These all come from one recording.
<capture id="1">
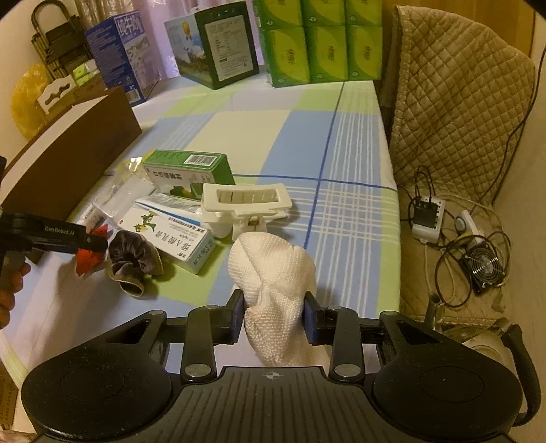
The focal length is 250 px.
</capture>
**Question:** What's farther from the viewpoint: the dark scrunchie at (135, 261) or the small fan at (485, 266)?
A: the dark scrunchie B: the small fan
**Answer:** B

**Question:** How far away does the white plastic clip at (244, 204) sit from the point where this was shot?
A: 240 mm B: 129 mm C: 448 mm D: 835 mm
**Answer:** A

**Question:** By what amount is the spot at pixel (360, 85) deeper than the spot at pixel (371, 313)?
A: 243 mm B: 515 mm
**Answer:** A

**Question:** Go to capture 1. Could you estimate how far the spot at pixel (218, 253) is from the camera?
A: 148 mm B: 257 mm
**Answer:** B

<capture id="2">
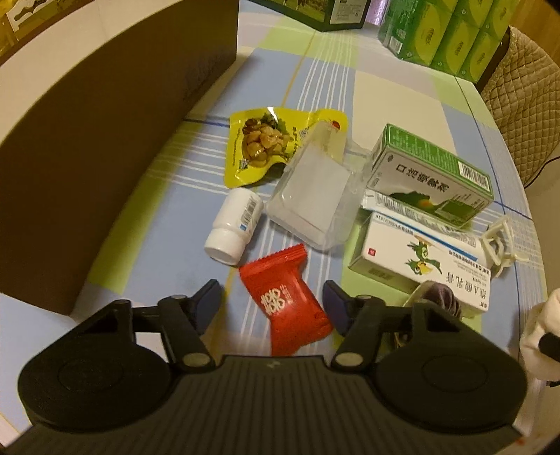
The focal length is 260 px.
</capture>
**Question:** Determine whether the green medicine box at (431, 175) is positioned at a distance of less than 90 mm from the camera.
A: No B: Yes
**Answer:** A

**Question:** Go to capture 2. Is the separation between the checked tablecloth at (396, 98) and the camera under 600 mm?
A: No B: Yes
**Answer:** B

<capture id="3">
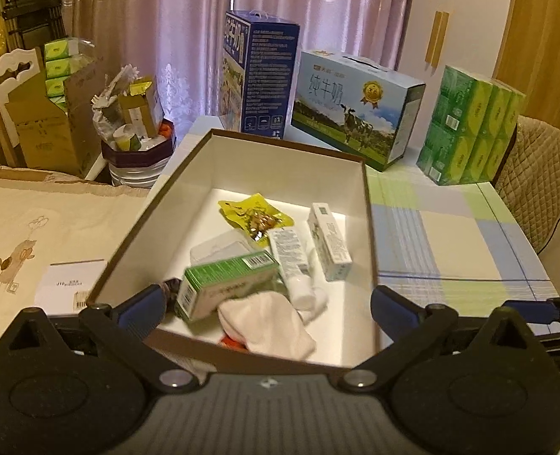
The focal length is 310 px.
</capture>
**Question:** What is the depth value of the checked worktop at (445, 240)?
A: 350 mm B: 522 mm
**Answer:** B

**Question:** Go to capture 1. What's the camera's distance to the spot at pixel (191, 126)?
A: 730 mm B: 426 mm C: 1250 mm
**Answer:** B

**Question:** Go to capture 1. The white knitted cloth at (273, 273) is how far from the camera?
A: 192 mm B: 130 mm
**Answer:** B

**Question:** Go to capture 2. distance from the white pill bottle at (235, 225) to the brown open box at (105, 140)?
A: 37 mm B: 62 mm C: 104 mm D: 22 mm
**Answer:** C

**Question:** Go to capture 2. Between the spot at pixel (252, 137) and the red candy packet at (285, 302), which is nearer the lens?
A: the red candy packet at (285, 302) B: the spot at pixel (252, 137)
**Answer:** A

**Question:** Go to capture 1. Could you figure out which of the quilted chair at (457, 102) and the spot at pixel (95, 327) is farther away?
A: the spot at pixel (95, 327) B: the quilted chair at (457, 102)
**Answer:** B

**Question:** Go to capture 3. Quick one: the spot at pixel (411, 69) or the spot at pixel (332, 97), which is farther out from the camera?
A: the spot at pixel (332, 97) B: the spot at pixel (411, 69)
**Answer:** B

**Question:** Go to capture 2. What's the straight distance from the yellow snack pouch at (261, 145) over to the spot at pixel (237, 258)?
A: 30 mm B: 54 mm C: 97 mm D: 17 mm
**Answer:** C

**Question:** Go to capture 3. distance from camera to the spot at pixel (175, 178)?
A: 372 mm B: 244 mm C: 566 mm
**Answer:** A

